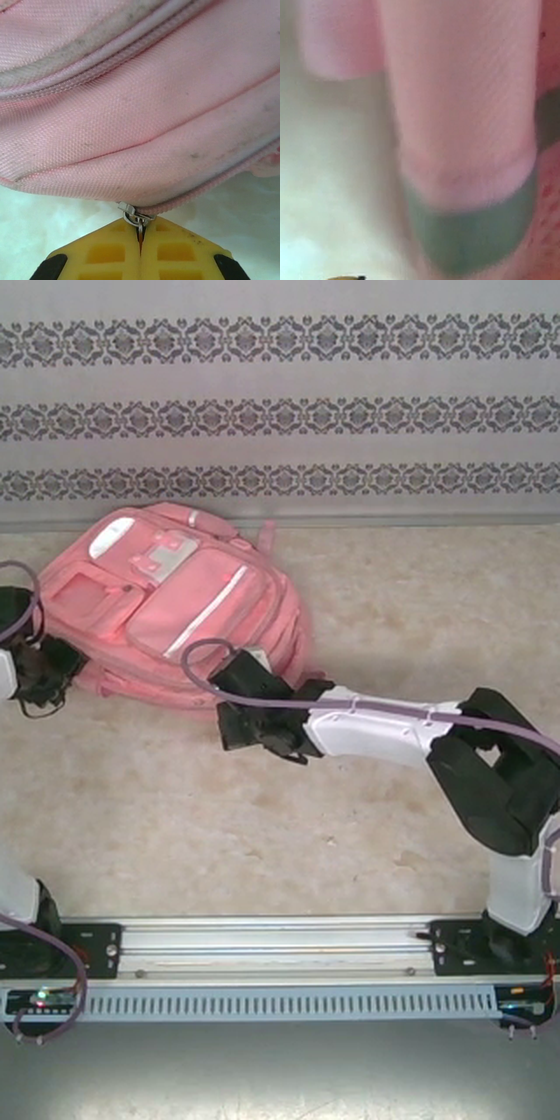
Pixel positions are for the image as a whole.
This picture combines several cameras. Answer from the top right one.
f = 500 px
The camera depth at the strap at (449, 70) is 0.077 m.
The real-world distance between the spot at (554, 105) and the strap at (449, 70) is approximately 0.023 m.
The distance between the lens and the spot at (536, 230) is 0.089 m.
The spot at (482, 129) and the spot at (323, 181) are 0.066 m apart.
